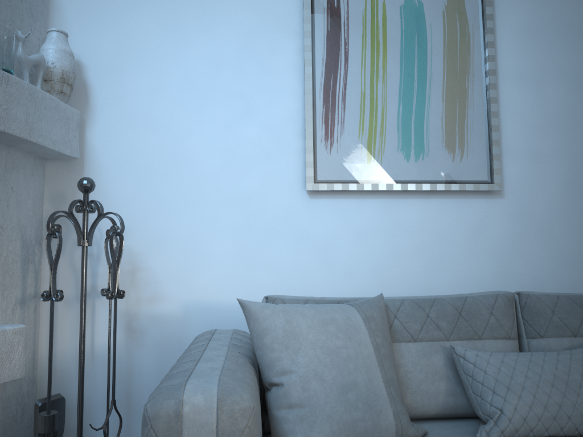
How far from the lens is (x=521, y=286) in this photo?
248 centimetres

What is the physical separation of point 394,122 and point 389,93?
144mm

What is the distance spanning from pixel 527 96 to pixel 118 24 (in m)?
2.07

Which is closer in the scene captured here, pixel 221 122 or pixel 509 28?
pixel 221 122

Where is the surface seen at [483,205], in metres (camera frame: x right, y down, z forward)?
(0.95, -0.06, 2.50)

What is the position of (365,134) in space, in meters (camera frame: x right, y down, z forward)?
(0.36, -0.41, 2.46)

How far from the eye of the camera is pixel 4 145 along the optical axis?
6.68 ft

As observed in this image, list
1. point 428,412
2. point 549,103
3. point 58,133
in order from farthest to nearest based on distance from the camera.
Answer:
point 549,103, point 58,133, point 428,412

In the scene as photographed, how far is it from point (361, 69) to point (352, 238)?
83 centimetres

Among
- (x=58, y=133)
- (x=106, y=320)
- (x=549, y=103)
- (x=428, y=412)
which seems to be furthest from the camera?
(x=549, y=103)

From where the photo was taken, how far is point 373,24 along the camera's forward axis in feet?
8.24

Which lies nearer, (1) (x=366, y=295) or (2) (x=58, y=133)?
(2) (x=58, y=133)

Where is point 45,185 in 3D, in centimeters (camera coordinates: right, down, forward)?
(-114, -15, 235)

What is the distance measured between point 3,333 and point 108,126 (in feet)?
3.41

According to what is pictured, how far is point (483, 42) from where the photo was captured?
255 centimetres

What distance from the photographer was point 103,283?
2326 millimetres

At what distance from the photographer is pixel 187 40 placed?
2464mm

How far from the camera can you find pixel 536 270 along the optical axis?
2495 millimetres

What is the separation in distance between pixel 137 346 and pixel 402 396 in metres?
1.31

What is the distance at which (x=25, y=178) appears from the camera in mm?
2161

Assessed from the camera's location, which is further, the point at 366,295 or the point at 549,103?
the point at 549,103

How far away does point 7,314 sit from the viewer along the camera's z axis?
2.03m

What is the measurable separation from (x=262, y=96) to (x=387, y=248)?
960 millimetres
